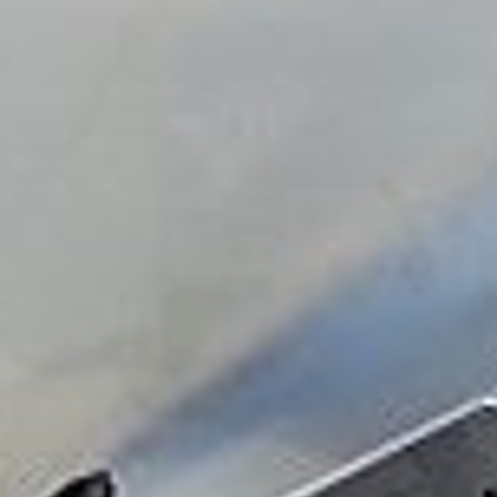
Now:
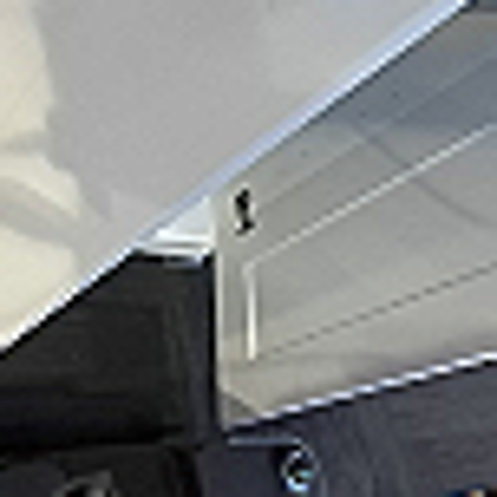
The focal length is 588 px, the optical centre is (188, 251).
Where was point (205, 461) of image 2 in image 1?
out of view
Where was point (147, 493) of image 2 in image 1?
out of view
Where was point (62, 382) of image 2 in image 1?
out of view
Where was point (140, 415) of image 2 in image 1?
out of view
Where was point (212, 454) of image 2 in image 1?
out of view
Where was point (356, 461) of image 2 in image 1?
out of view
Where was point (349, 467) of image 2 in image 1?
out of view
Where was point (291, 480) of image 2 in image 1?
out of view
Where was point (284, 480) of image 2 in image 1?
out of view
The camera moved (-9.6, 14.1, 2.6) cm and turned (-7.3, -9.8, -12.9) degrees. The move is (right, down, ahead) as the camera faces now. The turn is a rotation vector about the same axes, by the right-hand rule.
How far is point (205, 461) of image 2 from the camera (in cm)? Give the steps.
Match in image 1: out of view, so can't triangulate
Estimated depth ~ 81.0 cm
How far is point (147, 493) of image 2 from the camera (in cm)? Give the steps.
Match in image 1: out of view, so can't triangulate
Estimated depth ~ 78.2 cm
